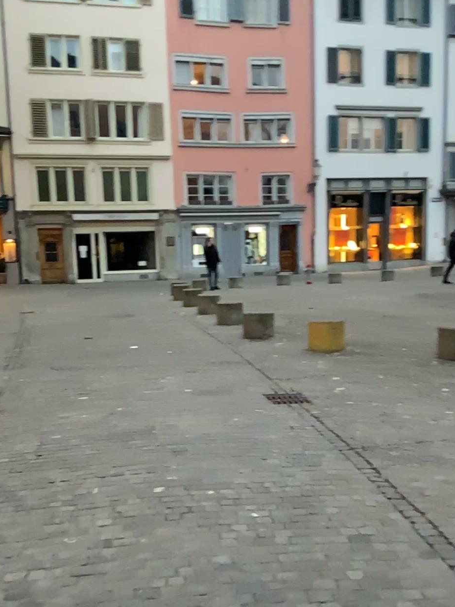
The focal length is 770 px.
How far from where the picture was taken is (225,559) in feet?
11.1

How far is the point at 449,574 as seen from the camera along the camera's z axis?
3.16 metres

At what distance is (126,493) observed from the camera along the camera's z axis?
14.4 ft

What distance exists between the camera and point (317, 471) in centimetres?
470

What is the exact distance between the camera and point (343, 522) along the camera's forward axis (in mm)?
3815

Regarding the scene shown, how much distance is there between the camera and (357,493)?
428 cm

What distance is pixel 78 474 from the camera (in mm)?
4764

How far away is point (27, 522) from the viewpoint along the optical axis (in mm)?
3965

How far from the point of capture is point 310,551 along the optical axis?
3439 millimetres
